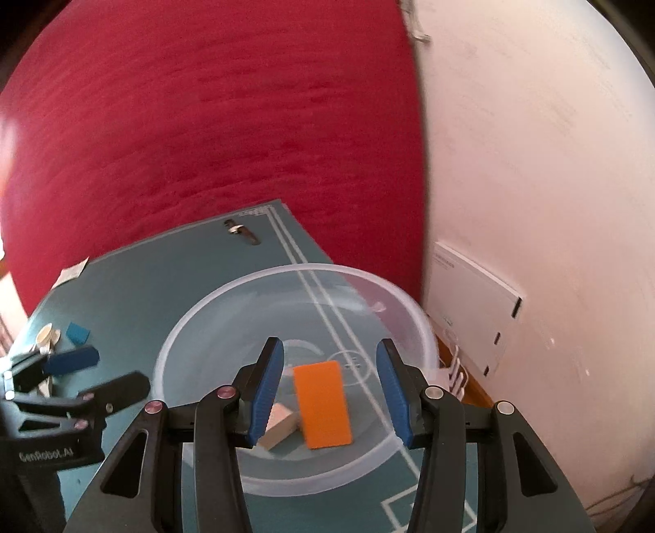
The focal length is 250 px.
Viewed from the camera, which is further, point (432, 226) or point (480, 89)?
point (432, 226)

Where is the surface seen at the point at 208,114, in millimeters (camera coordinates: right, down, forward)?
(-309, -427, 501)

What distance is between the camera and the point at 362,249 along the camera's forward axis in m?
0.82

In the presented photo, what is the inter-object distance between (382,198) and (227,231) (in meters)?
0.49

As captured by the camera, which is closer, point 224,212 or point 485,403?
point 224,212

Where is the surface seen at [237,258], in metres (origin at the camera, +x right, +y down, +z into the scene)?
(-0.149, -0.034, 0.395)

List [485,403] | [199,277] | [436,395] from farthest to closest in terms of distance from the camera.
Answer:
[485,403] > [199,277] > [436,395]

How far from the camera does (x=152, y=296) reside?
12.70 inches

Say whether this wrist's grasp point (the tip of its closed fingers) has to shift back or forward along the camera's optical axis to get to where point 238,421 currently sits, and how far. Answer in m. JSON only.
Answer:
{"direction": "back", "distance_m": 0.065}

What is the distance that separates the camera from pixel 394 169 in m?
0.74

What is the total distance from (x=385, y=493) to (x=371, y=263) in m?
0.78

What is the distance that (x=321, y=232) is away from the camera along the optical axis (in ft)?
2.46

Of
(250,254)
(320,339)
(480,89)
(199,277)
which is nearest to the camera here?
(320,339)

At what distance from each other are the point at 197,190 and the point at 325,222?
0.38 metres

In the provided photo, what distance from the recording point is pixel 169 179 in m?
0.55

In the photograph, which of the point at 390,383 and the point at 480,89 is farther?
the point at 480,89

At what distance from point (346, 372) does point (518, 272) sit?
59.9cm

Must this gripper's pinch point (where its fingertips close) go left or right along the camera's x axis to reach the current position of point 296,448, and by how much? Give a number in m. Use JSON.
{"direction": "left", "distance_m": 0.023}

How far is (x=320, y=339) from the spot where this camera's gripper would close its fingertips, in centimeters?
10.5

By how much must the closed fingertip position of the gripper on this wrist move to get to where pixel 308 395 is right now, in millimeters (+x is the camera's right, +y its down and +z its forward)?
(-14, 39, 22)

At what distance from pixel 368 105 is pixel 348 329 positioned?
68.3cm

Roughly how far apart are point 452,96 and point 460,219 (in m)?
0.40

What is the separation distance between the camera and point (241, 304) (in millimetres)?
259

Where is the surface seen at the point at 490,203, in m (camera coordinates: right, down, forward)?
(0.446, -0.208, 0.570)

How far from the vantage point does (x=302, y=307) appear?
0.894ft

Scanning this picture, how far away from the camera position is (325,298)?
0.28m

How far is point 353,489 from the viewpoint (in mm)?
117
